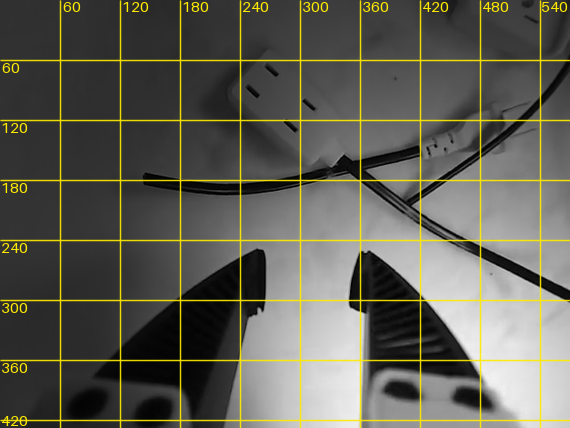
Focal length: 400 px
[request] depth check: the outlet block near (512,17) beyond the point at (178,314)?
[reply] Yes.
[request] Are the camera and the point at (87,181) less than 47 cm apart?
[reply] Yes.
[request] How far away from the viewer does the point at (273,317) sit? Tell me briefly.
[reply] Somewhere near 19.3 cm.
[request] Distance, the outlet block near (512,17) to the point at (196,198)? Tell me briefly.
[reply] Approximately 16.2 cm.
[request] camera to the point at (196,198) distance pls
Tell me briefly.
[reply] Maybe 19.3 cm.
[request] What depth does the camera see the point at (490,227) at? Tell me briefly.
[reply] 19.5 cm or so.
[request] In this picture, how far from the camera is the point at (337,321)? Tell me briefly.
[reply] Roughly 19.4 cm.
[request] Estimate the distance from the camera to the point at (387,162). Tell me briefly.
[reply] Looks like 19.1 cm.
